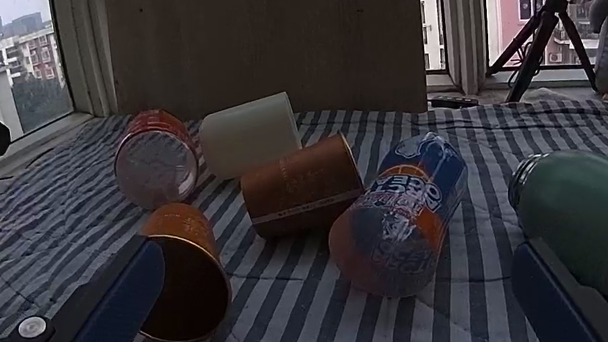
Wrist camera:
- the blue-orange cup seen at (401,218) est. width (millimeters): 56
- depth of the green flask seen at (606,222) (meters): 0.18
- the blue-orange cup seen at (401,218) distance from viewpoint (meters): 0.22
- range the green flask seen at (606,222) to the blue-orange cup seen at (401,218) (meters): 0.11
